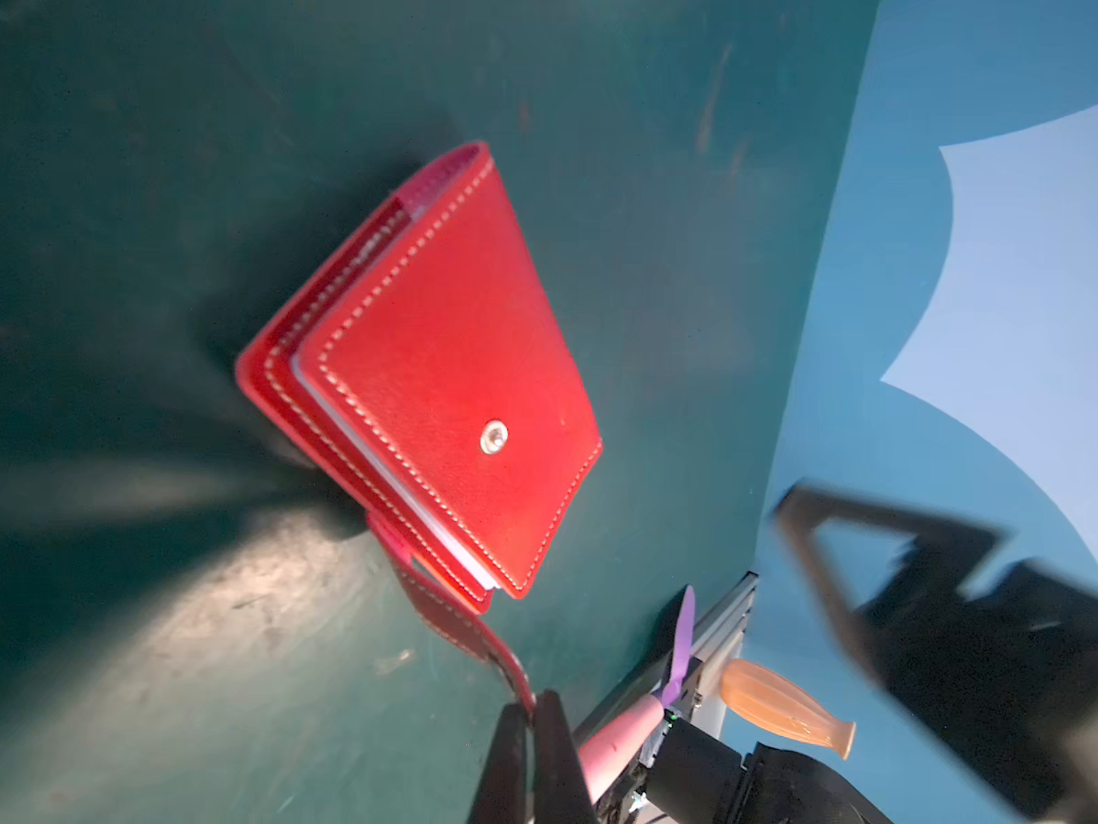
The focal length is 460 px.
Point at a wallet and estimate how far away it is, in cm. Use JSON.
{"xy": [408, 367], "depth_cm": 9.7}
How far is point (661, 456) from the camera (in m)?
0.272
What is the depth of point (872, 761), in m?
0.537
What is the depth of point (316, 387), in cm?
8.5
